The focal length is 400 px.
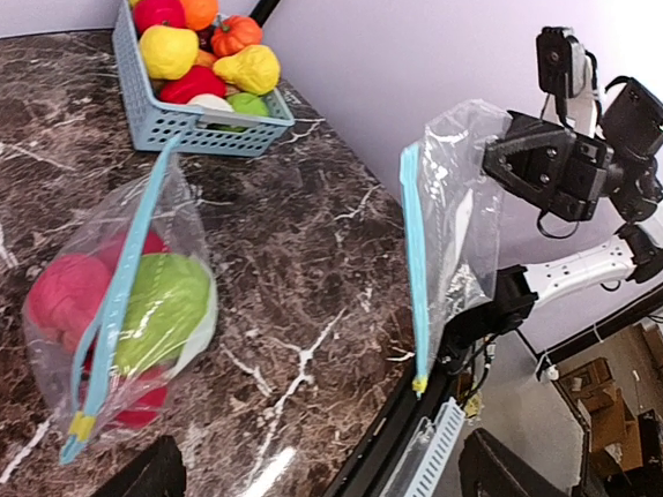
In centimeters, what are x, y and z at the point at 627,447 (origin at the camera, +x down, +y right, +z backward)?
(163.6, 246.3, -234.6)

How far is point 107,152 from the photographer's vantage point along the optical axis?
0.400m

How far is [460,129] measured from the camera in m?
0.207

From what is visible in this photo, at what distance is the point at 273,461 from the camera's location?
1.081ft

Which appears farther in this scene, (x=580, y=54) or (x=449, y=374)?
(x=449, y=374)

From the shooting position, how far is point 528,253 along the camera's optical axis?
0.735 meters

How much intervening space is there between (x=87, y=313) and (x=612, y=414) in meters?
3.544

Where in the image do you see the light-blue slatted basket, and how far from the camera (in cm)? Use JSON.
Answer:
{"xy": [203, 125], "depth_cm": 44.4}

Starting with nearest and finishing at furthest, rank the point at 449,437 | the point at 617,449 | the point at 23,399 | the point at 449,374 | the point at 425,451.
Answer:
the point at 23,399, the point at 425,451, the point at 449,437, the point at 449,374, the point at 617,449

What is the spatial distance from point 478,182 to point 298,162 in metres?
0.401

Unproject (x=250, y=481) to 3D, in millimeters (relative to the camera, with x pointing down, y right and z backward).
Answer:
(207, -70, -305)

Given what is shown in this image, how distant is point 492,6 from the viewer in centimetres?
59.1

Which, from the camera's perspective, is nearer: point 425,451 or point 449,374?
point 425,451

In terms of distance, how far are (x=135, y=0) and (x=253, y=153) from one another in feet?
0.954

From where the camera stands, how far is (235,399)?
1.128ft

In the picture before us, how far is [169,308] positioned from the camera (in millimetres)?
226

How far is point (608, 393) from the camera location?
248.9cm

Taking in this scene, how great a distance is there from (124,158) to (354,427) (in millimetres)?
404
